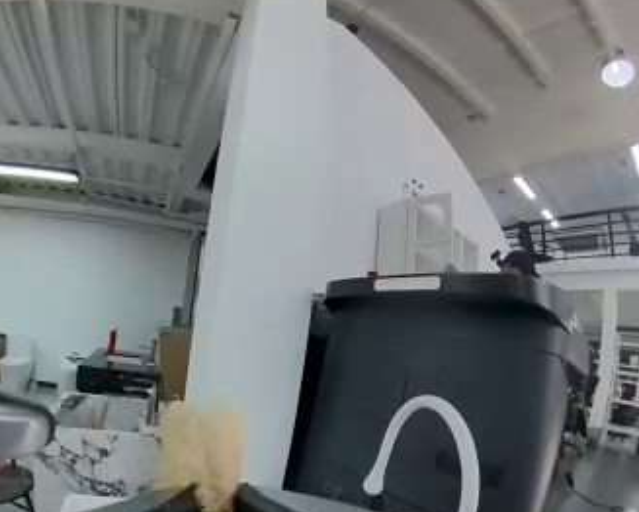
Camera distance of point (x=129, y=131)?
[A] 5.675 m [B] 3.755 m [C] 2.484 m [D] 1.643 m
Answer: [C]
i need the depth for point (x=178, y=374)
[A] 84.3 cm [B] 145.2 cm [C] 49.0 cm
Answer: [B]
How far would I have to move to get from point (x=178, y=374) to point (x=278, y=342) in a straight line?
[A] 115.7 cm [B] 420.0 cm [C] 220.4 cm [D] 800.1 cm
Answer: [A]
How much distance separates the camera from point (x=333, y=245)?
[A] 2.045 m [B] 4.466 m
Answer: [A]
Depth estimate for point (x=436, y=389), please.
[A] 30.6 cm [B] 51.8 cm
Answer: [B]
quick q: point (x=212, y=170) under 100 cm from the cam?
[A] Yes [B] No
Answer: [B]
